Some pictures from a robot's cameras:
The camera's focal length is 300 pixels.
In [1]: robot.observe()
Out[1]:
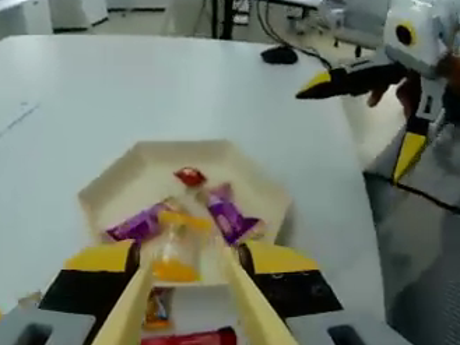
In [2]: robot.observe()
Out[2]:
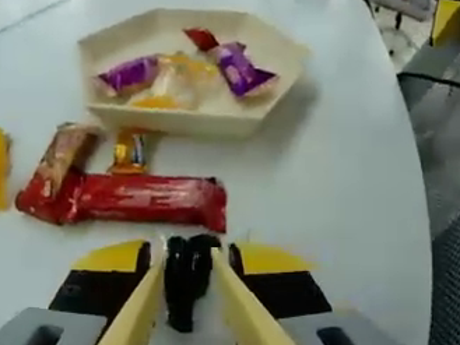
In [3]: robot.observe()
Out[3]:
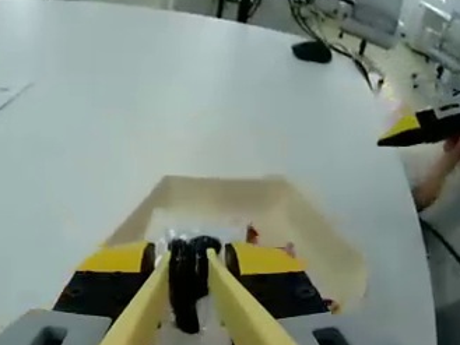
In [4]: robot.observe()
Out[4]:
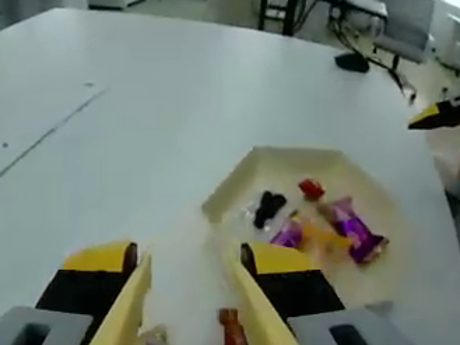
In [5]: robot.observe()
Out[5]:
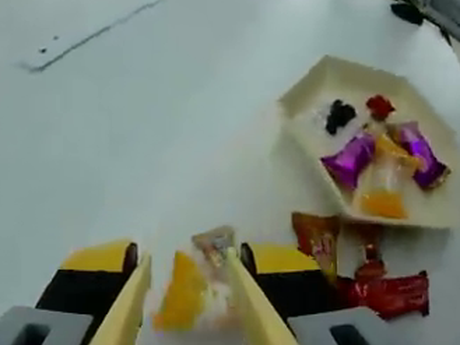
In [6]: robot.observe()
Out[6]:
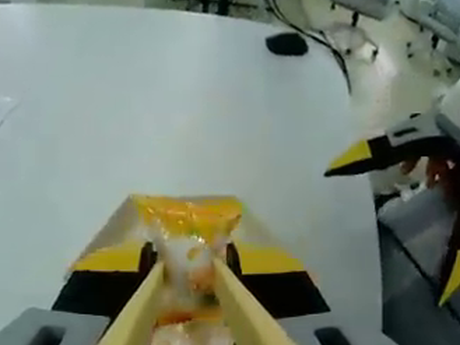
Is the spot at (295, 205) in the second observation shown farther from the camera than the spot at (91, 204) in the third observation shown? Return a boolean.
false
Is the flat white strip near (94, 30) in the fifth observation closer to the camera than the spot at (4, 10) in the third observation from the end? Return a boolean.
true
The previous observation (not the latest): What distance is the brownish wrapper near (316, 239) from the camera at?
approximately 192 mm
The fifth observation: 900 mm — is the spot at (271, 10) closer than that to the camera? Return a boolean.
true
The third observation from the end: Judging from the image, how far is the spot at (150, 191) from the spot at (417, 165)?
approximately 393 mm
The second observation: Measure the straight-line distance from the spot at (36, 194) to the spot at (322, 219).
approximately 169 mm
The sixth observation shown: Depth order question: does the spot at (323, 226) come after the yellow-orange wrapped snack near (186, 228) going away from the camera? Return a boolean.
true
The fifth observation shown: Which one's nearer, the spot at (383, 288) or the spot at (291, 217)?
the spot at (383, 288)
